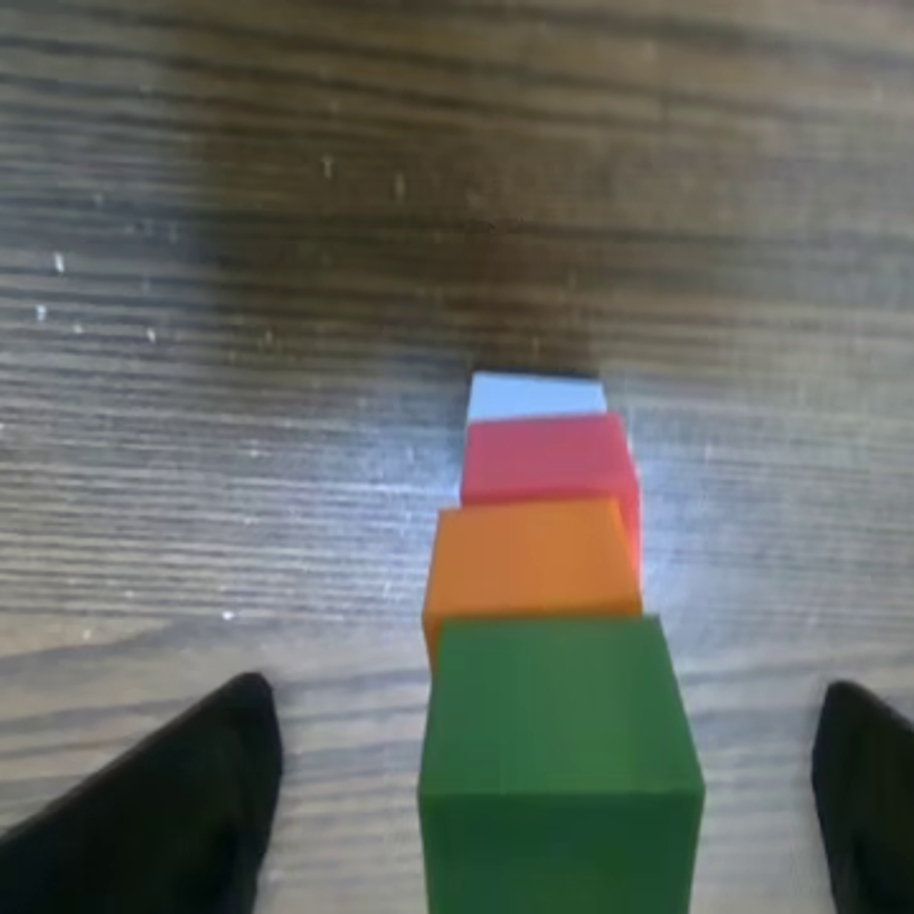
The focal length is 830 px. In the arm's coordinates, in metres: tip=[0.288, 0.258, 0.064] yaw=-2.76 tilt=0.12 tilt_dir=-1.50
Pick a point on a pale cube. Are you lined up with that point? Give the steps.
Pale cube: pixel (534, 397)
Going straight down, the gripper lands at: (544, 720)
Error right in the image ≈ -0.001 m
Error up in the image ≈ 0.017 m
Image right, in the arm's axes = (cos(yaw), sin(yaw)) = (cos(-2.76), sin(-2.76)) = (-0.928, -0.372)
Image up, in the arm's axes = (-sin(yaw), cos(yaw)) = (0.372, -0.928)
Move = error right × image right + error up × image up = -0.001 × (-0.928, -0.372) + 0.017 × (0.372, -0.928) = (0.007, -0.015) m
Target = tip + move = (0.288, 0.258) + (0.007, -0.015) = (0.295, 0.243) m
Distance to move = √(0.007² + (-0.015)²) = 0.017 m
Lined up (within 0.02 m)? 0.017 < 0.02, so yes
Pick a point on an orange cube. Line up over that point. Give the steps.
Orange cube: pixel (534, 559)
Going straight down, the gripper lands at: (544, 720)
Error right in the image ≈ 0.000 m
Error up in the image ≈ 0.015 m
Image right, in the arm's axes = (cos(yaw), sin(yaw)) = (cos(-2.76), sin(-2.76)) = (-0.928, -0.372)
Image up, in the arm's axes = (-sin(yaw), cos(yaw)) = (0.372, -0.928)
Move = error right × image right + error up × image up = 0.000 × (-0.928, -0.372) + 0.015 × (0.372, -0.928) = (0.006, -0.014) m
Target = tip + move = (0.288, 0.258) + (0.006, -0.014) = (0.294, 0.244) m
Distance to move = √(0.006² + (-0.014)²) = 0.015 m
Already lined up (within 0.02 m)? 0.015 < 0.02, so yes
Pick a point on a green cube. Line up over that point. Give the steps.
Green cube: pixel (559, 747)
Going straight down, the gripper lands at: (544, 720)
Error right in the image ≈ 0.001 m
Error up in the image ≈ 0.011 m, after correcting for the viewing angle (in raw pixels, the point is below the landing spot)
Image right, in the arm's axes = (cos(yaw), sin(yaw)) = (cos(-2.76), sin(-2.76)) = (-0.928, -0.372)
Image up, in the arm's axes = (-sin(yaw), cos(yaw)) = (0.372, -0.928)
Move = error right × image right + error up × image up = 0.001 × (-0.928, -0.372) + 0.011 × (0.372, -0.928) = (0.003, -0.011) m
Target = tip + move = (0.288, 0.258) + (0.003, -0.011) = (0.291, 0.247) m
Distance to move = √(0.003² + (-0.011)²) = 0.011 m
Already lined up (within 0.02 m)? 0.011 < 0.02, so yes
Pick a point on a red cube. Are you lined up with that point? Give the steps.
Red cube: pixel (547, 458)
Going straight down, the gripper lands at: (544, 720)
Error right in the image ≈ 0.001 m
Error up in the image ≈ 0.019 m
Image right, in the arm's axes = (cos(yaw), sin(yaw)) = (cos(-2.76), sin(-2.76)) = (-0.928, -0.372)
Image up, in the arm's axes = (-sin(yaw), cos(yaw)) = (0.372, -0.928)
Move = error right × image right + error up × image up = 0.001 × (-0.928, -0.372) + 0.019 × (0.372, -0.928) = (0.006, -0.018) m
Target = tip + move = (0.288, 0.258) + (0.006, -0.018) = (0.294, 0.240) m
Distance to move = √(0.006² + (-0.018)²) = 0.019 m
Lined up (within 0.02 m)? 0.019 < 0.02, so yes
